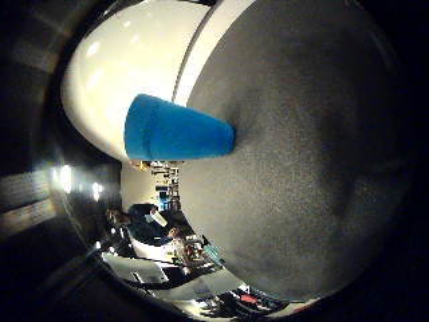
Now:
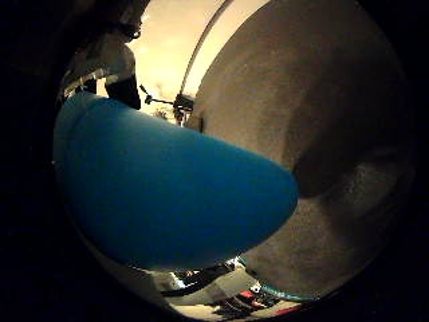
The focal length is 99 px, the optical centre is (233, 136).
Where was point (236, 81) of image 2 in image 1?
[203, 103]
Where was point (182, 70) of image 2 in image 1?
[169, 93]
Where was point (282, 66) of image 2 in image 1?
[223, 90]
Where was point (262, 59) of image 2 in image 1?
[216, 85]
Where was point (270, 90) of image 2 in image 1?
[216, 109]
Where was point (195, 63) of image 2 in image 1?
[179, 86]
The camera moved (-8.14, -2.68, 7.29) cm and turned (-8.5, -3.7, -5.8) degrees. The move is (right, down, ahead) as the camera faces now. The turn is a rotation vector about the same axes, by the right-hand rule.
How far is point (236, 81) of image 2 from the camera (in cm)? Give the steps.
In image 1: (203, 103)
Lens distortion: too large to triangulate
Estimated depth: about 26.1 cm
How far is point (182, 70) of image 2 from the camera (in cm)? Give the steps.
In image 1: (169, 93)
Lens distortion: too large to triangulate
Estimated depth: about 69.2 cm
